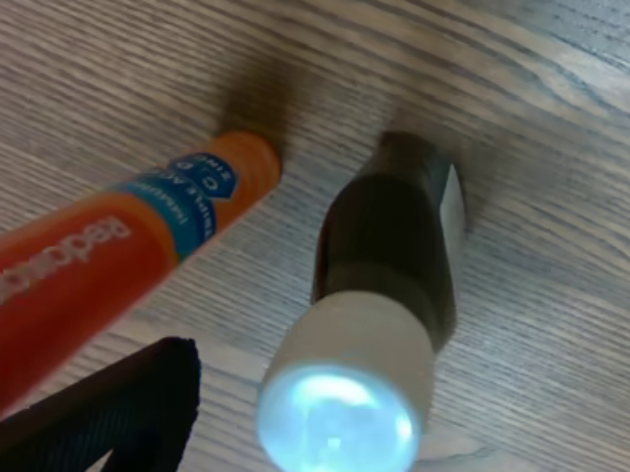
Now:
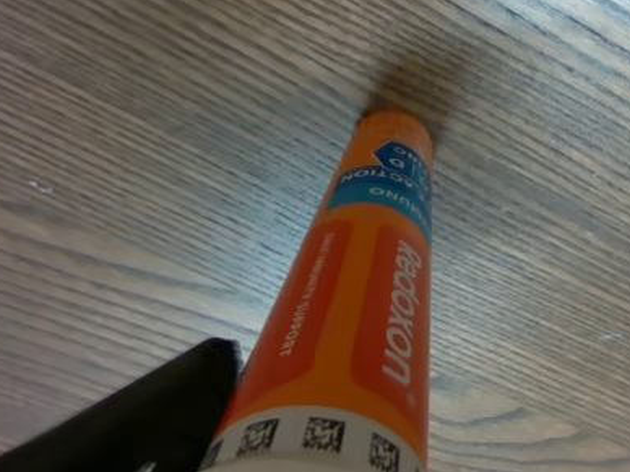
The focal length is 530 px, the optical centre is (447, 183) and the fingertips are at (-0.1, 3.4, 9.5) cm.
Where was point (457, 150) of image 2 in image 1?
[302, 163]
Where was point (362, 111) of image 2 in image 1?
[214, 134]
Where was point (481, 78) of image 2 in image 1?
[309, 95]
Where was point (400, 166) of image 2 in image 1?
[184, 168]
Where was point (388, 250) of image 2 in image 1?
[84, 221]
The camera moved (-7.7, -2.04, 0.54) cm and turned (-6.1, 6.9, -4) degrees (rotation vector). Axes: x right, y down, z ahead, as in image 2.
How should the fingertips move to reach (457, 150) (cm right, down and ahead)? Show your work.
Match in image 1: (302, 163)
Lens distortion: small
Corrected for the turn = (302, 163) rotated by (6.1, -6.9, 4) degrees = (233, 91)
Disparity in x = 233 - 457 = -224 px
Pixels from centre = 233 - 447 = -214 px
Depth = (focal length * move right - pixels from centre * move ahead) / disparity = (530 * (-7.7) - (-214) * 0.54) / (-224) = (-4081 - (-115.56)) / (-224) = -3965.44 / (-224) = 17.7 cm
Right of the camera = (x - centre x) * depth / focal length = (457 - 447) * 17.7 / 530 = 0.3 cm
Down from the camera = (y - centre y) * depth / focal length = (150 - 183) * 17.7 / 530 = -1.1 cm
Offset = (right, down, depth) - fingertips = (0.3, -1.1, 17.7) - (-0.1, 3.4, 9.5) = (0.4, -4.5, 8.2) cm
If I closed now, would that point be between the fingertips? no
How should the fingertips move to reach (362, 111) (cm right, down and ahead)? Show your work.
Match in image 1: (214, 134)
Lens distortion: small
Corrected for the turn = (214, 134) rotated by (6.1, -6.9, 4) degrees = (134, 51)
Disparity in x = 134 - 362 = -228 px
Pixels from centre = 134 - 447 = -313 px
Depth = (focal length * move right - pixels from centre * move ahead) / disparity = (530 * (-7.7) - (-313) * 0.54) / (-228) = (-4081 - (-169.02)) / (-228) = -3911.98 / (-228) = 17.2 cm
Right of the camera = (x - centre x) * depth / focal length = (362 - 447) * 17.2 / 530 = -2.8 cm
Down from the camera = (y - centre y) * depth / focal length = (111 - 183) * 17.2 / 530 = -2.3 cm
Offset = (right, down, depth) - fingertips = (-2.8, -2.3, 17.2) - (-0.1, 3.4, 9.5) = (-2.7, -5.7, 7.7) cm
If I closed now, would that point be between the fingertips? no
